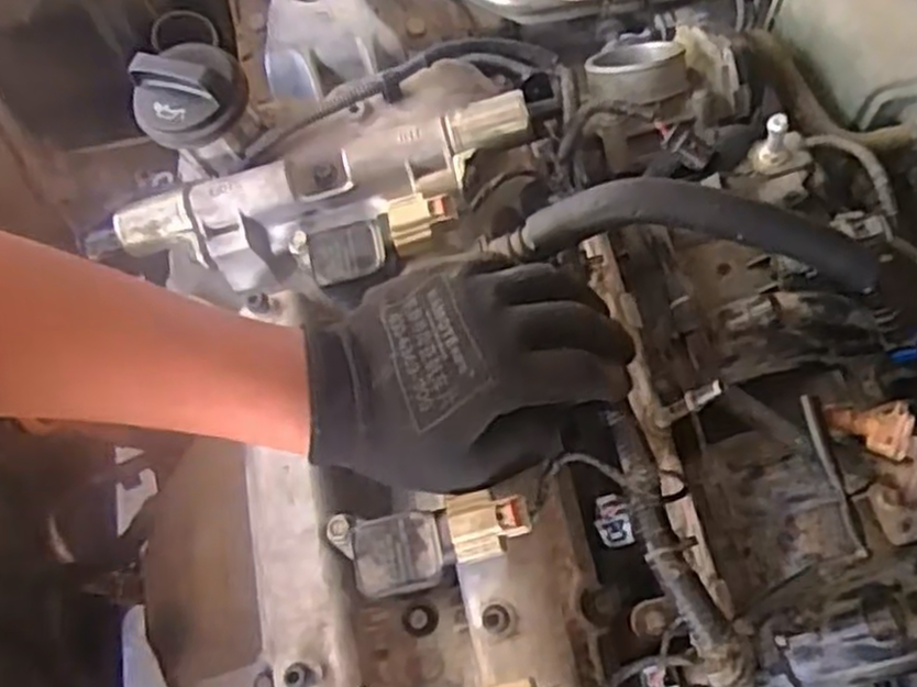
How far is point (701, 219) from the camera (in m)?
0.405
